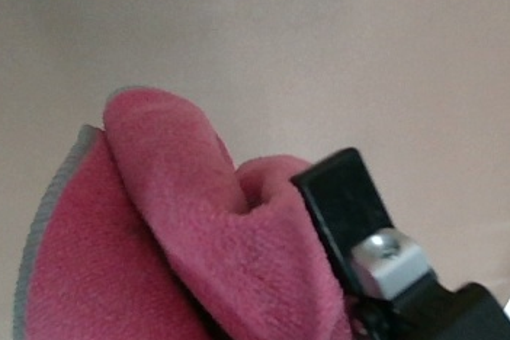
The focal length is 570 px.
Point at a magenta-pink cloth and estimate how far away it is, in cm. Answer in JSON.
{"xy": [175, 266], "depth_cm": 16.6}
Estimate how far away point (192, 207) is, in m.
0.158
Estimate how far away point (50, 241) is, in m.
0.161
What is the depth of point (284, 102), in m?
0.513
